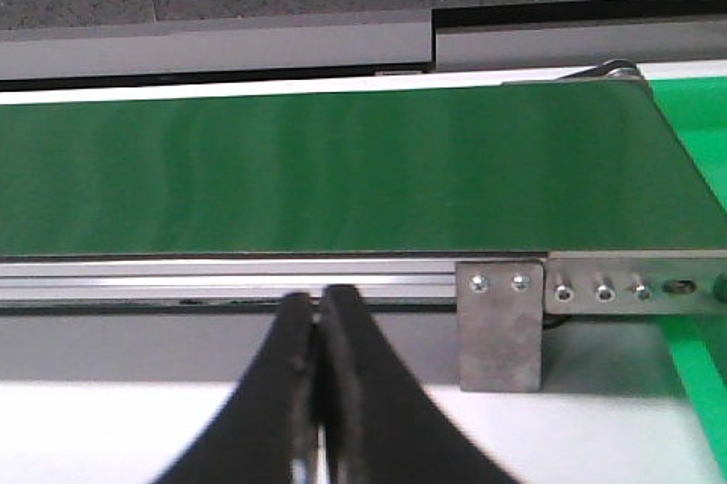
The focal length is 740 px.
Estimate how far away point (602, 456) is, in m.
0.28
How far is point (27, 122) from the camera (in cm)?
42.5
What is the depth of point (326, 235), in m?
0.30
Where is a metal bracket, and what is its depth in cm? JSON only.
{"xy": [496, 291], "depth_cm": 28.8}
